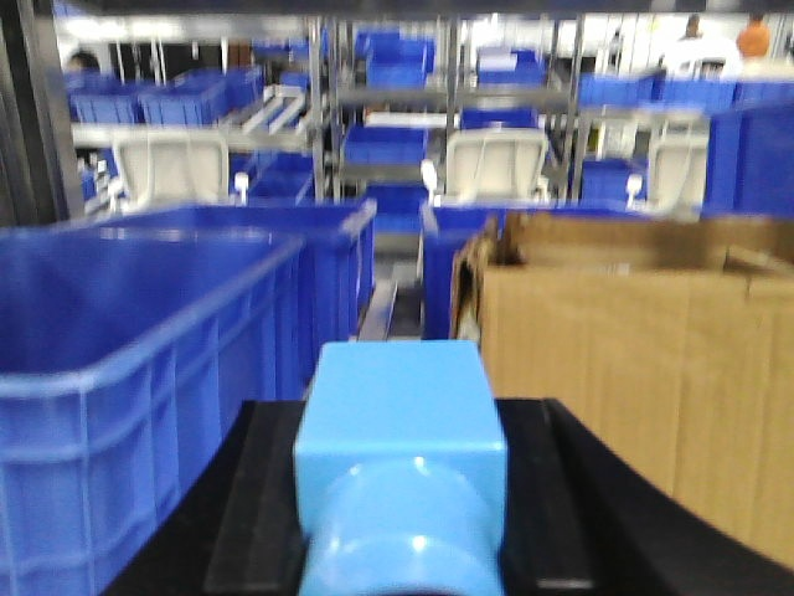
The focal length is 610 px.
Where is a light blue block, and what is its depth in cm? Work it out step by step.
Location: (401, 447)
Edge pixels: (295, 468), (505, 468)
Apparent size = 505 − 295 = 210 px
Real size ≈ 2.9 cm
Depth = focal length × real size / apparent size = 610 × 2.9 / 210 = 8.4 cm
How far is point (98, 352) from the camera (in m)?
0.651
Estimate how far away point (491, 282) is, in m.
0.312
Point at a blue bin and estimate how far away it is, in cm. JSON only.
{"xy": [89, 441], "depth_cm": 22.9}
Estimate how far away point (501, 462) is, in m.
0.086
